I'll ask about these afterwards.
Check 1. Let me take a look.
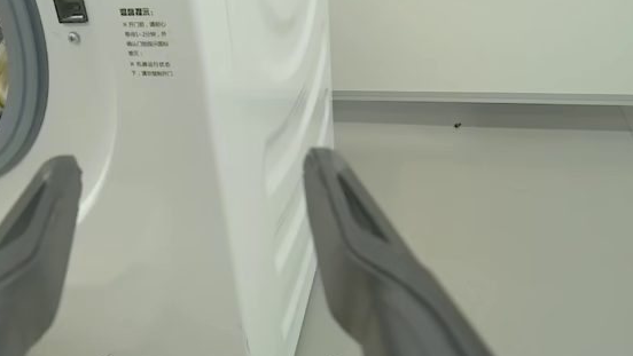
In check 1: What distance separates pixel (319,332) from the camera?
73.9 centimeters
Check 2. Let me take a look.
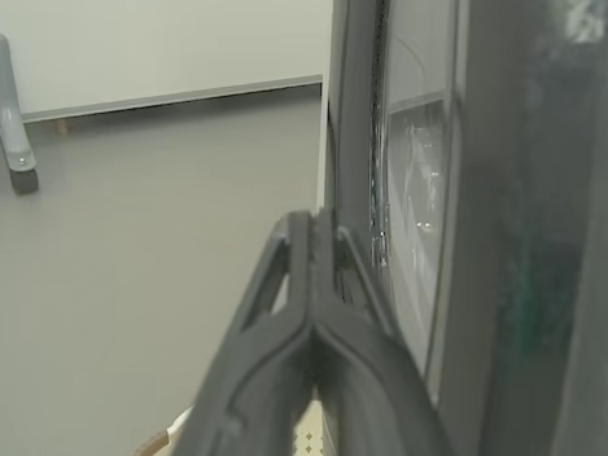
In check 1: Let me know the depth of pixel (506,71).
102.3 centimeters
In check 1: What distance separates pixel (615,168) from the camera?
100.4 centimeters
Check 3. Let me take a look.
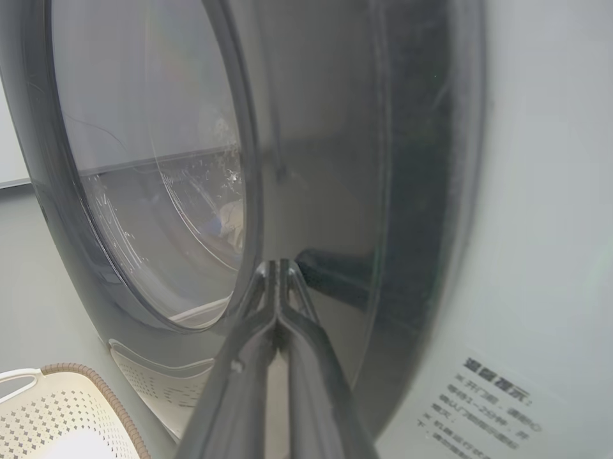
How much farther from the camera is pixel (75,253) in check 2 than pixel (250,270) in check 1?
48.8 centimeters
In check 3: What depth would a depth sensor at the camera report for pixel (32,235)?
82.7 centimeters
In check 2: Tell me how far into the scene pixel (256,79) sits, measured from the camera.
150.9 centimeters
